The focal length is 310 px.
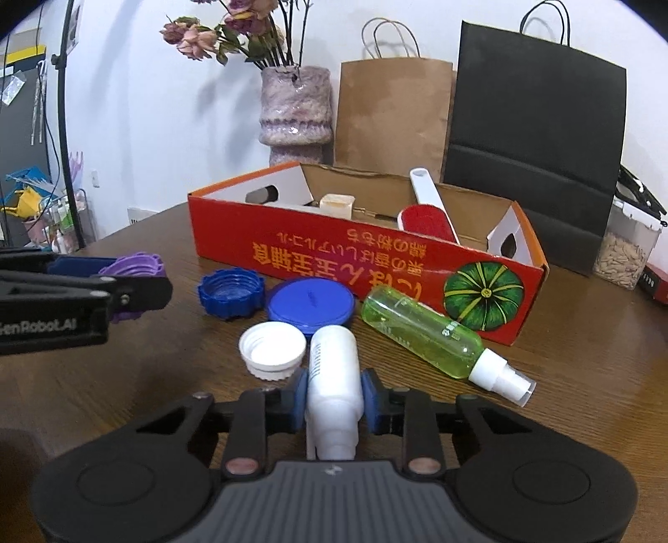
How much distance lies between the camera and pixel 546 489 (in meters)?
0.041

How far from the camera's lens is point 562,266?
359 mm

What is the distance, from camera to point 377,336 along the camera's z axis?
22.4 centimetres

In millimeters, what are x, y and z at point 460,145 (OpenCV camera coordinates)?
(173, -217, 367)

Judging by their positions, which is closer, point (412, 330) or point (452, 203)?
point (412, 330)

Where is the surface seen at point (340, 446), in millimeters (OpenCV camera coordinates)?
(2, 55, 109)

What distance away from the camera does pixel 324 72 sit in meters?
0.427

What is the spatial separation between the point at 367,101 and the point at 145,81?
0.842m

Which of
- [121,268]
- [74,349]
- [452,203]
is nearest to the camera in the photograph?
[121,268]

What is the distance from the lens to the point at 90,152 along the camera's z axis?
1.054 meters

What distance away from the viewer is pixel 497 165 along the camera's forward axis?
1.164ft

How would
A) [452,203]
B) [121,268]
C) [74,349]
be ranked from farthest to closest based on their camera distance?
[452,203] → [74,349] → [121,268]

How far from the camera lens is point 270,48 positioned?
1.315 ft

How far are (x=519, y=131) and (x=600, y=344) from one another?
0.288 meters

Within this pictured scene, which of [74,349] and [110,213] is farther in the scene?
[110,213]

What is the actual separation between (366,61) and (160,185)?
2.641ft

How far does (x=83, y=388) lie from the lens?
0.159 m

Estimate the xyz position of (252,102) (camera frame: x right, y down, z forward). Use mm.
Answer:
(-194, -465, 596)

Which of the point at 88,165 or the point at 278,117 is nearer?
the point at 278,117

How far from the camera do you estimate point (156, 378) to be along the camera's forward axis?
0.178 meters

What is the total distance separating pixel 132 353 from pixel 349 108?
0.503 m

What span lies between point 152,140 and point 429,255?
1.041 meters

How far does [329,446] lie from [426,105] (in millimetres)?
480
